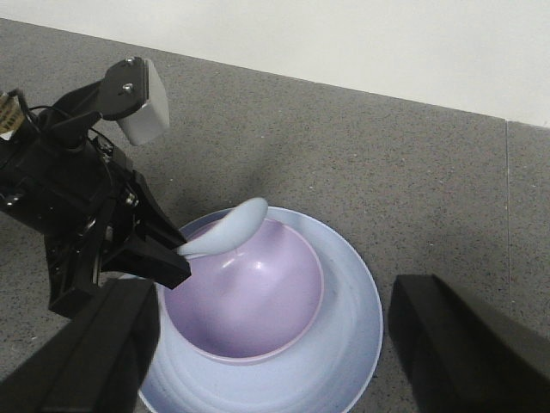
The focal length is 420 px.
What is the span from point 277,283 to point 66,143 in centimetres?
22.5

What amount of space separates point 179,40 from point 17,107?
497 millimetres

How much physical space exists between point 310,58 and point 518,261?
1.250ft

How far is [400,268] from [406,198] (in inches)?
3.79

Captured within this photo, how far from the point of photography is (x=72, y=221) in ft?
0.823

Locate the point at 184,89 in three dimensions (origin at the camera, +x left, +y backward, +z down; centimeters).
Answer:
(13.8, -63.1, -15.3)

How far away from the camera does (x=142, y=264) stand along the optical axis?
0.282 metres

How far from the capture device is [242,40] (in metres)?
0.642

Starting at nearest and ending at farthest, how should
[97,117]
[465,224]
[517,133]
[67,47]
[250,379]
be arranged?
[97,117]
[250,379]
[465,224]
[517,133]
[67,47]

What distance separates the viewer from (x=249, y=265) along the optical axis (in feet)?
1.328

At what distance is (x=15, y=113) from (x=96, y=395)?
0.204 metres

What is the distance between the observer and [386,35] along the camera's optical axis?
1.848ft

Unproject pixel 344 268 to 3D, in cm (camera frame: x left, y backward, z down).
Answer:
(-6.4, -40.6, 7.2)

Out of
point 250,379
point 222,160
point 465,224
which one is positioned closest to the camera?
point 250,379

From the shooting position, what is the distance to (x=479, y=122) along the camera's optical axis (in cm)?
58.4

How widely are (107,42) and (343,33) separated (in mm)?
402

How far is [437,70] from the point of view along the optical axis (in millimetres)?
573

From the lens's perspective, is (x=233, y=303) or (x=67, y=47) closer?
(x=233, y=303)

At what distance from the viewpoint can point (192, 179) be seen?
50.7cm

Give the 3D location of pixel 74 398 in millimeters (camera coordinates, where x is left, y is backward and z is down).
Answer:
(32, -68, 33)

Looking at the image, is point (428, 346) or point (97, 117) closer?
point (428, 346)

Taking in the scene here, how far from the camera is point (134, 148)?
544 mm
